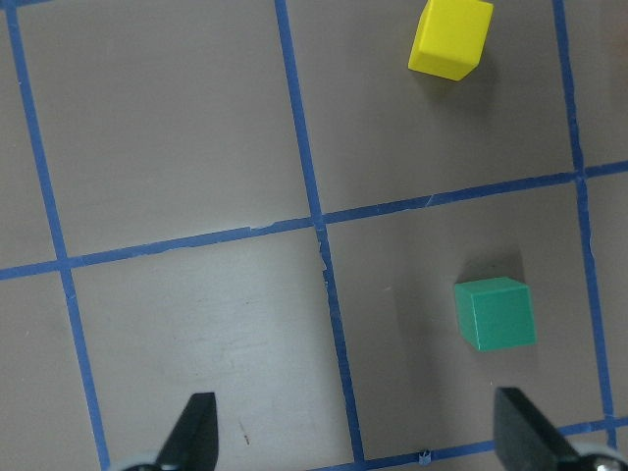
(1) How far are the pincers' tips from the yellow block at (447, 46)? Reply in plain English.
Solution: Approximately 298 millimetres.
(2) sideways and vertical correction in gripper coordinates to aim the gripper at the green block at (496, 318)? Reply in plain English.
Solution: The alignment correction needed for the green block at (496, 318) in the end effector's frame is 131 millimetres to the right and 31 millimetres down.
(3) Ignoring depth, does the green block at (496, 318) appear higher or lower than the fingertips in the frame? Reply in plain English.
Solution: The green block at (496, 318) is higher in the frame.
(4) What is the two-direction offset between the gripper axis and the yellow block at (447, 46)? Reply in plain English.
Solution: Move 88 millimetres to the right and 183 millimetres up.
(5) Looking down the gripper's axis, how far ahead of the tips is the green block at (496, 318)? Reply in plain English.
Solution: About 206 millimetres.
